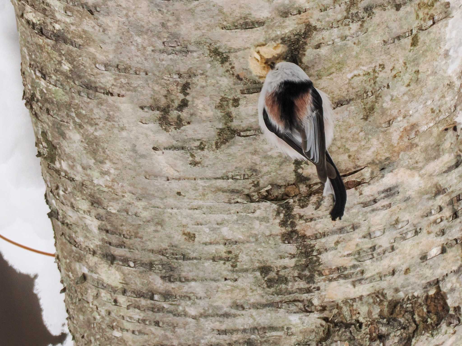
**Work out how far the small white bird @ (301, 125) is from the camera's viewpoint.**
about 49.3 cm

**Give me the width of the small white bird @ (301, 125), please.**
about 5.3 cm

